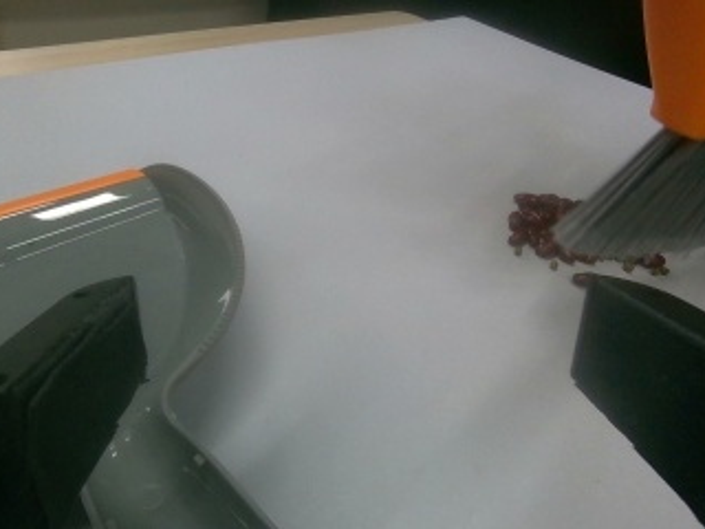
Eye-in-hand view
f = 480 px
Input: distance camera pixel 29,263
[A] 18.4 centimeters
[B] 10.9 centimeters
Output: [A] 18.4 centimeters
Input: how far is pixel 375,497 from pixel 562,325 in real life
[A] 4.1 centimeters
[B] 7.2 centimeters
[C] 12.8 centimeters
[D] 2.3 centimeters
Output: [C] 12.8 centimeters
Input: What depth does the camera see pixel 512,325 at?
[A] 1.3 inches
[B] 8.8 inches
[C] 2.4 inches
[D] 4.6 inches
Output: [B] 8.8 inches
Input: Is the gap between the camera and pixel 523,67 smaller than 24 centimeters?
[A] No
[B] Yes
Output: [A] No
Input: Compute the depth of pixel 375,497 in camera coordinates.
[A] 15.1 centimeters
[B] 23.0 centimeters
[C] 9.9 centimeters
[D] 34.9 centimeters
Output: [A] 15.1 centimeters
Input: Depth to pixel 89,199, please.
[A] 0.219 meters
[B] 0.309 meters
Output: [A] 0.219 meters
